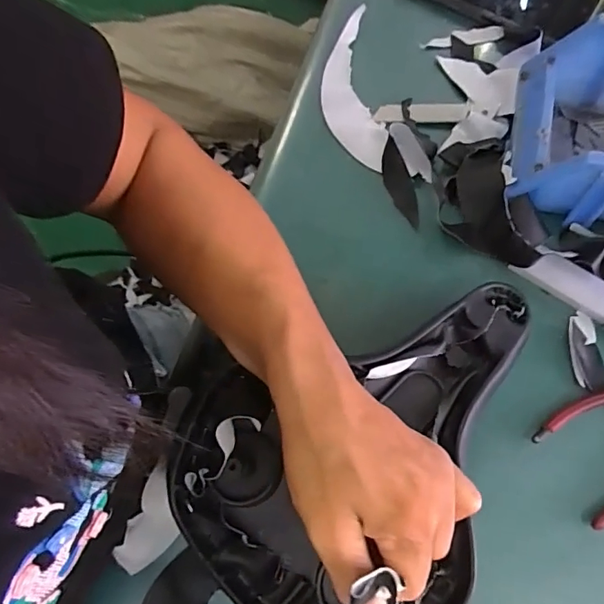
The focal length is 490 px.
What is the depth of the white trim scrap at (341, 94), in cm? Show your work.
Edge pixels: (351, 14), (380, 173)
Real size ≈ 13.3 cm
Apparent size = sqrt((380 - 351)^2 + (173 - 14)^2) = 162 px
Distance from the camera = focal length * real size / apparent size = 490 * 13.3 / 162 = 40.2 cm
